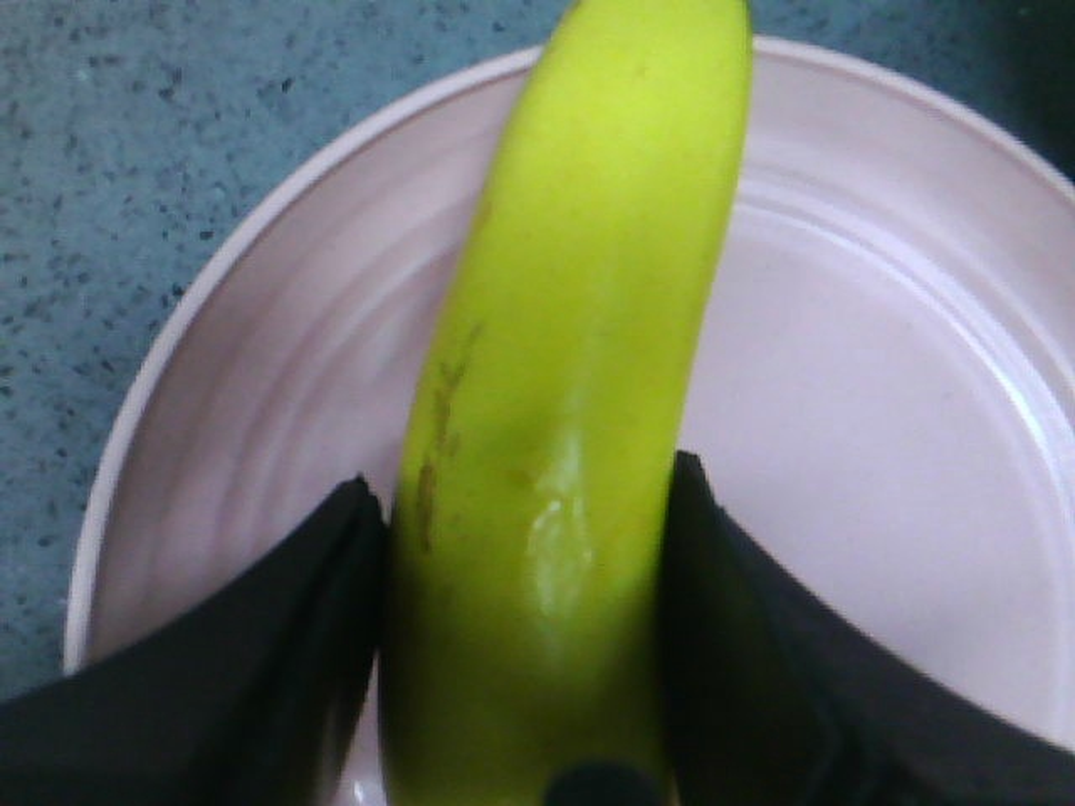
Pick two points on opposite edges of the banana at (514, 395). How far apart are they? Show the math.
Physical span ≈ 3.7 cm
Opposite edges: (419, 384), (680, 416)
Span in pixels = √((680 - 419)² + (416 - 384)²) = 263 px
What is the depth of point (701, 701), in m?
0.100
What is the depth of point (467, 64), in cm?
17.3
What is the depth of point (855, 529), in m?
0.156
